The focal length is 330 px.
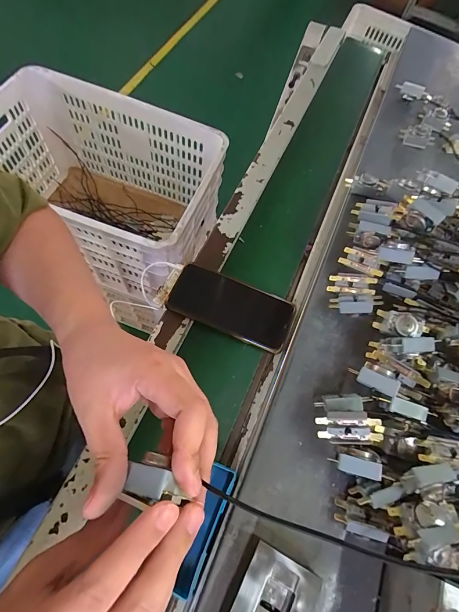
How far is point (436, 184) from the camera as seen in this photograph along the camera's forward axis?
0.371m

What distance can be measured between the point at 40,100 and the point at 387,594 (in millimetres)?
1058

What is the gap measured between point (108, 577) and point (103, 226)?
0.579 meters

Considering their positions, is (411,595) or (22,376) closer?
(411,595)

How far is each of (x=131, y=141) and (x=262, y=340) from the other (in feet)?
2.272

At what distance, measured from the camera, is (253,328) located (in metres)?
0.423

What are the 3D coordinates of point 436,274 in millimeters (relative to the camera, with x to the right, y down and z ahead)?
(235, -36, 372)

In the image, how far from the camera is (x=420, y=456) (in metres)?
0.315

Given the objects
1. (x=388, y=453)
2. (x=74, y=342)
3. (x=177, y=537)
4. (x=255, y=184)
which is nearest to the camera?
(x=177, y=537)

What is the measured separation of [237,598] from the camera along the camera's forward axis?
0.278m

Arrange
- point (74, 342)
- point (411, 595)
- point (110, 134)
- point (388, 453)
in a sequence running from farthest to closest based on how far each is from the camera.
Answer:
1. point (110, 134)
2. point (388, 453)
3. point (411, 595)
4. point (74, 342)

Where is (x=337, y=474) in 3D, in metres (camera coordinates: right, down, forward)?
(0.115, 0.179, 0.348)

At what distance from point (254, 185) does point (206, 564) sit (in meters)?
0.498

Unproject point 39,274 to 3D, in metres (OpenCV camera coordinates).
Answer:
(-0.169, -0.028, 0.292)

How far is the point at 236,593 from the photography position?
0.283 meters

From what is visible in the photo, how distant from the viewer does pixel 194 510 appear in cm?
17.5

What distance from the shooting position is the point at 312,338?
40.9cm

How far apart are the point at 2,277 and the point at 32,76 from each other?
0.681 m

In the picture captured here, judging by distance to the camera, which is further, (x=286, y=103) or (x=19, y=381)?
(x=286, y=103)

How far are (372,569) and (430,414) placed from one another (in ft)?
0.529

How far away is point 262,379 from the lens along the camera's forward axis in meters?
0.410

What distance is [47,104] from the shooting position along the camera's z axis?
78.4 cm

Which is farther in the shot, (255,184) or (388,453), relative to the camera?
(255,184)
